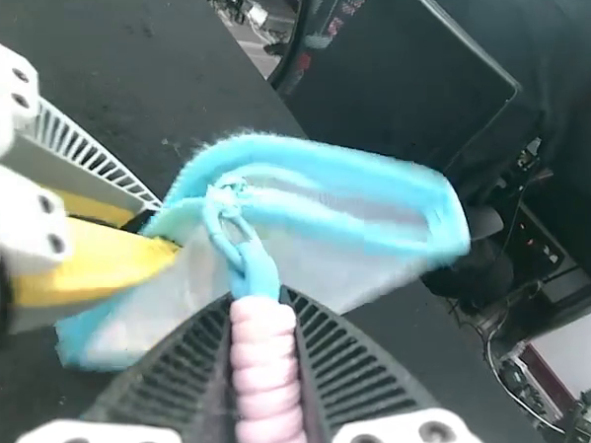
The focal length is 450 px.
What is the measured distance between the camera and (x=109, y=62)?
44.3cm

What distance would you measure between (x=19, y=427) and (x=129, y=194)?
158mm

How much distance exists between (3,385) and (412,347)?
329 mm

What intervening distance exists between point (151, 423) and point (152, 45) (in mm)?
491

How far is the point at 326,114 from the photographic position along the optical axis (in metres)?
0.751

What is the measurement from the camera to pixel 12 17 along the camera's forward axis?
413 mm

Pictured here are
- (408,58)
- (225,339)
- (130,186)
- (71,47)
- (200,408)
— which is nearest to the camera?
(200,408)

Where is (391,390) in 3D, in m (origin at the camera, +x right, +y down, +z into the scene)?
(0.019, 0.033, 0.089)

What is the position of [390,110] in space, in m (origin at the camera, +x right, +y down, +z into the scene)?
(0.143, -0.167, 0.677)

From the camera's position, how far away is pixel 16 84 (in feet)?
0.428

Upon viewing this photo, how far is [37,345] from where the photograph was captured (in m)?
0.273

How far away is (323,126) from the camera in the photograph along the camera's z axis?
2.494 feet

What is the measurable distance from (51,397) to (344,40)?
2.009 ft

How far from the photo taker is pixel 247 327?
11.3 cm

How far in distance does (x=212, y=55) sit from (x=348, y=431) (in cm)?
53.0

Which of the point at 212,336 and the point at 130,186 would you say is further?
the point at 130,186

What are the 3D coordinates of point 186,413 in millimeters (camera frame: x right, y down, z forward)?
(-20, 36, 83)

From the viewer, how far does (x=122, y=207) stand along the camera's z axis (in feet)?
0.643

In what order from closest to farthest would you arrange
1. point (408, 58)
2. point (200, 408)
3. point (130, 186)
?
point (200, 408), point (130, 186), point (408, 58)

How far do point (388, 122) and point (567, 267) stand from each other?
976 mm

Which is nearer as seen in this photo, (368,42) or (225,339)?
(225,339)

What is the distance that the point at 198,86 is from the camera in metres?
0.493

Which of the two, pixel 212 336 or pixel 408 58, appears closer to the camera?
pixel 212 336
